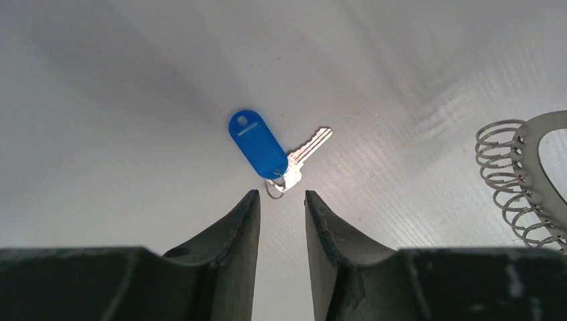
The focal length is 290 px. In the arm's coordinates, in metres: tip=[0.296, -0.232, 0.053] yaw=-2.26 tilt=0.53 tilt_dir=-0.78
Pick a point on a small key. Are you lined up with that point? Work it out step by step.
Small key: pixel (298, 155)
Spot straight below the gripper: (278, 166)
Error right in the picture ~ 0.013 m
Error up in the picture ~ 0.007 m
Picture right, in the arm's axes = (cos(yaw), sin(yaw)) = (cos(-2.26), sin(-2.26)) = (-0.636, -0.772)
Picture up, in the arm's axes = (-sin(yaw), cos(yaw)) = (0.772, -0.636)
Move = error right * picture right + error up * picture up = 0.013 * (-0.636, -0.772) + 0.007 * (0.772, -0.636) = (-0.003, -0.014) m
New position = tip + move = (0.296, -0.232) + (-0.003, -0.014) = (0.293, -0.246) m
Length of the move = sqrt((-0.003)**2 + (-0.014)**2) = 0.014 m
Lined up (within 0.02 m)? 0.014 < 0.02, so yes
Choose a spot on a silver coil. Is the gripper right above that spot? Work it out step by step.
Silver coil: pixel (493, 150)
Spot straight below the gripper: (278, 166)
Error right in the picture ~ 0.147 m
Error up in the picture ~ 0.007 m
Picture right, in the arm's axes = (cos(yaw), sin(yaw)) = (cos(-2.26), sin(-2.26)) = (-0.636, -0.772)
Picture up, in the arm's axes = (-sin(yaw), cos(yaw)) = (0.772, -0.636)
Move = error right * picture right + error up * picture up = 0.147 * (-0.636, -0.772) + 0.007 * (0.772, -0.636) = (-0.088, -0.118) m
New position = tip + move = (0.296, -0.232) + (-0.088, -0.118) = (0.208, -0.350) m
Length of the move = sqrt((-0.088)**2 + (-0.118)**2) = 0.147 m
Lined up (within 0.02 m)? 0.147 >= 0.02, so no
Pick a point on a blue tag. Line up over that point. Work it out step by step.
Blue tag: pixel (255, 140)
Spot straight below the gripper: (278, 166)
Error right in the picture ~ -0.015 m
Error up in the picture ~ 0.019 m
Picture right, in the arm's axes = (cos(yaw), sin(yaw)) = (cos(-2.26), sin(-2.26)) = (-0.636, -0.772)
Picture up, in the arm's axes = (-sin(yaw), cos(yaw)) = (0.772, -0.636)
Move = error right * picture right + error up * picture up = -0.015 * (-0.636, -0.772) + 0.019 * (0.772, -0.636) = (0.024, -0.001) m
New position = tip + move = (0.296, -0.232) + (0.024, -0.001) = (0.320, -0.233) m
Length of the move = sqrt(0.024**2 + (-0.001)**2) = 0.024 m
Lined up before the move (within 0.02 m)? 0.024 >= 0.02, so no
